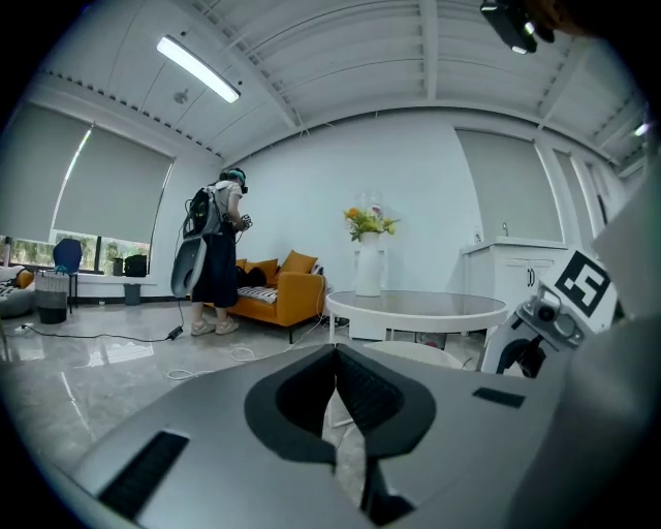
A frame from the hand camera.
The point at (x=271, y=222) has a depth from the camera of 7 ft.
The point at (x=270, y=230) has a depth from the camera of 7 ft.
Measured in 3D, the distance from the point at (x=271, y=255) to the white vase located at (x=369, y=272) is 6 ft.
The z-distance from the camera to the point at (x=293, y=301) is 4 ft.
The direct distance between the point at (x=270, y=230) and the orange sofa located at (x=298, y=297) works out to 4 ft.
